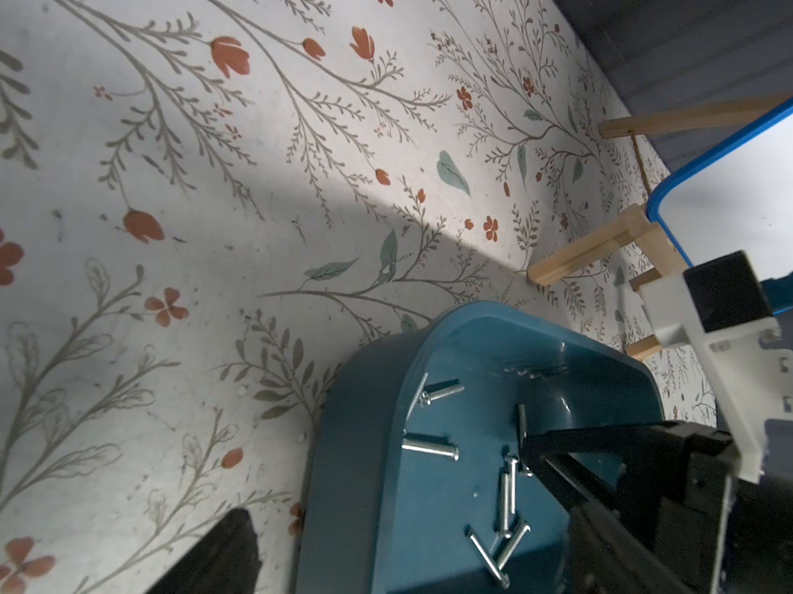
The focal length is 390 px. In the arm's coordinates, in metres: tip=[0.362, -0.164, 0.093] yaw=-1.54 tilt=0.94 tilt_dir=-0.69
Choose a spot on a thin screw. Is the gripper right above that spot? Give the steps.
Thin screw: at (492, 567)
Going straight down, the gripper lands at: (379, 514)
Offset right in the picture ≈ 0.124 m
Offset up in the picture ≈ -0.063 m
Picture right, in the arm's axes = (cos(yaw), sin(yaw)) = (cos(-1.54), sin(-1.54)) = (0.031, -1.000)
Picture up, in the arm's axes = (-sin(yaw), cos(yaw)) = (1.000, 0.031)
Move = offset right · picture right + offset up · picture up = 0.124 · (0.031, -1.000) + (-0.063) · (1.000, 0.031) = (-0.059, -0.126) m
Goal = tip + move = (0.362, -0.164) + (-0.059, -0.126) = (0.303, -0.290) m
Length of the move = √((-0.059)² + (-0.126)²) = 0.139 m
Lined up (within 0.02 m)? 0.139 ≥ 0.02, so no
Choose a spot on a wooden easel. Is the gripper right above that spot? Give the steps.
Wooden easel: at (630, 229)
Going straight down, the gripper lands at: (379, 514)
Offset right in the picture ≈ 0.162 m
Offset up in the picture ≈ 0.111 m
Picture right, in the arm's axes = (cos(yaw), sin(yaw)) = (cos(-1.54), sin(-1.54)) = (0.031, -1.000)
Picture up, in the arm's axes = (-sin(yaw), cos(yaw)) = (1.000, 0.031)
Move = offset right · picture right + offset up · picture up = 0.162 · (0.031, -1.000) + 0.111 · (1.000, 0.031) = (0.116, -0.159) m
Goal = tip + move = (0.362, -0.164) + (0.116, -0.159) = (0.478, -0.323) m
Length of the move = √(0.116² + (-0.159)²) = 0.197 m
Lined up (within 0.02 m)? 0.197 ≥ 0.02, so no
